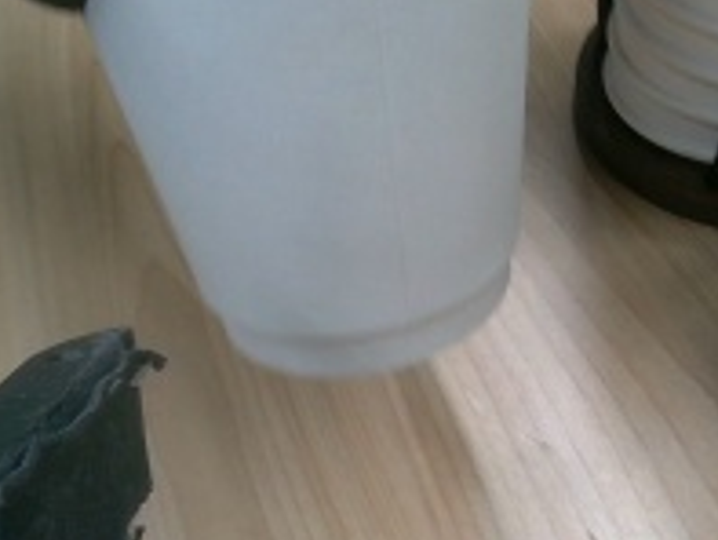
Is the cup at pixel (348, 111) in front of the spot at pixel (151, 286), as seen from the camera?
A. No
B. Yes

B

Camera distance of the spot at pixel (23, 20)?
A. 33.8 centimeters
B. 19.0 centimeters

A

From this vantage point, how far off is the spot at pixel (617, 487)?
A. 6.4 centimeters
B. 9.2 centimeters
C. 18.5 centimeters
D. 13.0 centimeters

C

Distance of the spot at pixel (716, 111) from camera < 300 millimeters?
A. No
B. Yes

B

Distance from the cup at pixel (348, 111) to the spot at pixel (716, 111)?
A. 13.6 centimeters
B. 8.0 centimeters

A

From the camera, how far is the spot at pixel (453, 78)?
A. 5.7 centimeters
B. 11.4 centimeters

B

